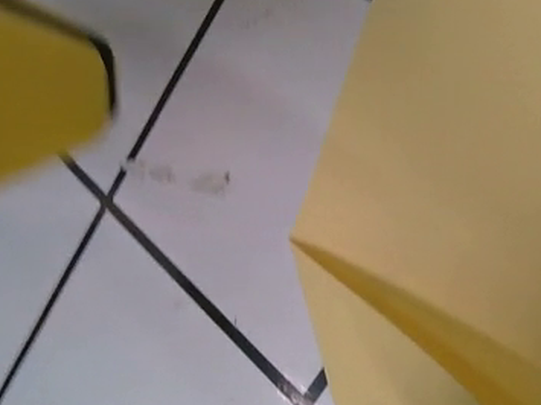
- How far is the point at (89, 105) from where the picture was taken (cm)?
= 10.0
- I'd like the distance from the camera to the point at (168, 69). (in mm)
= 204
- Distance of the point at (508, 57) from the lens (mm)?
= 140
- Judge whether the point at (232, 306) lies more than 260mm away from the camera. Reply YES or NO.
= NO
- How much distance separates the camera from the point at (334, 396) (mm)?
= 152
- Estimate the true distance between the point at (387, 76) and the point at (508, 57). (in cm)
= 3.1
